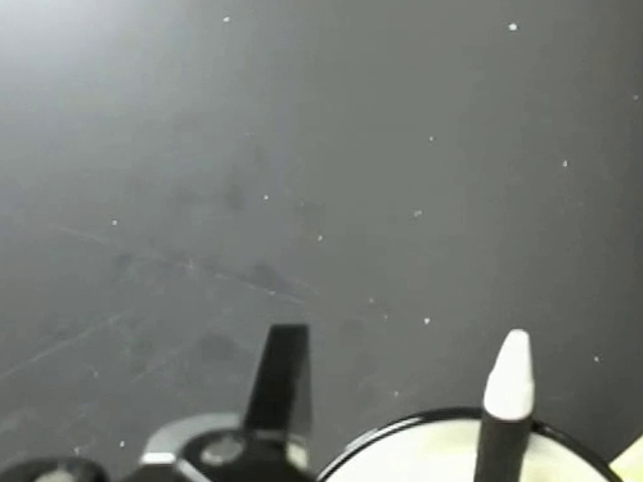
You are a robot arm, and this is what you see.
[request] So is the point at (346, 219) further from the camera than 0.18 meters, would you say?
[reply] yes
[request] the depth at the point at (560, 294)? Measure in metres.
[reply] 0.307 meters
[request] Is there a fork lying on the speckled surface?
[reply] No, there isn't
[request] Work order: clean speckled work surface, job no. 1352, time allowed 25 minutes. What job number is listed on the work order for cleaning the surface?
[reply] The job number on the work order is 1352.
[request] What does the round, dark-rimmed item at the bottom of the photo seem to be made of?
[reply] Possibly enamel or glazed ceramic
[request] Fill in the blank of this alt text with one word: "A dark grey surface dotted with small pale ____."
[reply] Specks
